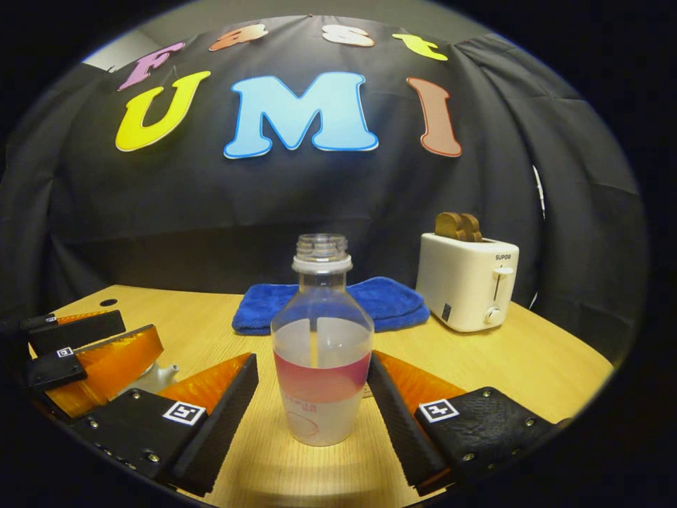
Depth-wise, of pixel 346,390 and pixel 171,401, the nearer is pixel 171,401.
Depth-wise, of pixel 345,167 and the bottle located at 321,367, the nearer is the bottle located at 321,367.
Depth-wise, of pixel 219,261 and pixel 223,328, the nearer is pixel 223,328.
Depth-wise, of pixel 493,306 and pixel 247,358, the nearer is pixel 247,358.
